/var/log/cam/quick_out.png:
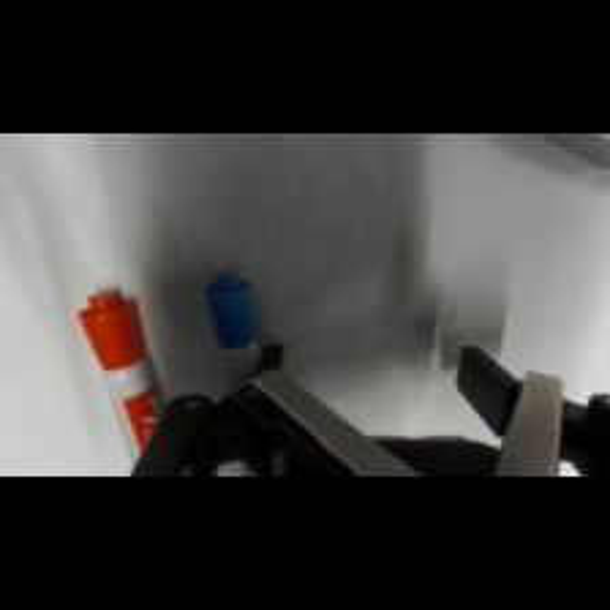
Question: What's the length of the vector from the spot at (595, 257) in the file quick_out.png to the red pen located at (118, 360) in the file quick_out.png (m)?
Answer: about 0.220m

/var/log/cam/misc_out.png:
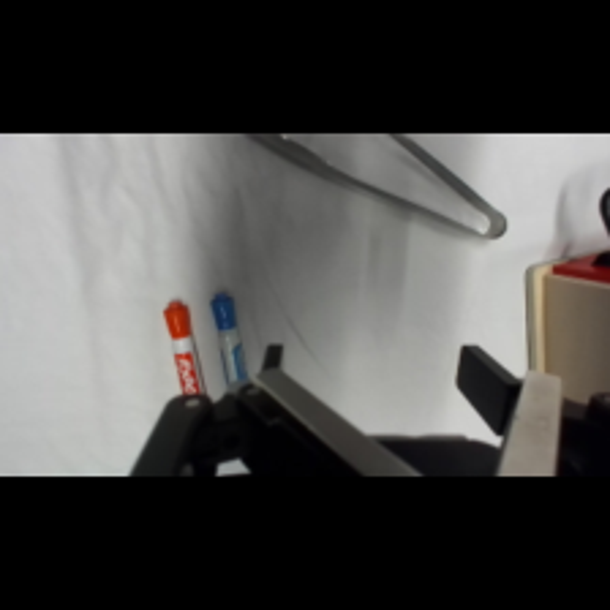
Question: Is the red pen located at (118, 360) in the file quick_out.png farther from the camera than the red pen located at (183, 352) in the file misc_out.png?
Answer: no

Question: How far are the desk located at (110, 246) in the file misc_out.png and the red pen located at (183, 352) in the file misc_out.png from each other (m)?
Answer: about 0.102m

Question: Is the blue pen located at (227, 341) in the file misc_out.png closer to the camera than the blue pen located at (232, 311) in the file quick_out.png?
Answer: no

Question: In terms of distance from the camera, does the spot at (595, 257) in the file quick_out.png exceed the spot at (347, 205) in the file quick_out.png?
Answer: yes

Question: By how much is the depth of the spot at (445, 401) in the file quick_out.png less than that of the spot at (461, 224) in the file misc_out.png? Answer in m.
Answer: 0.113m

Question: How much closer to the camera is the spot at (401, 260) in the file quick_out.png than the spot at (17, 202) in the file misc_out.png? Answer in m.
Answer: 0.095m

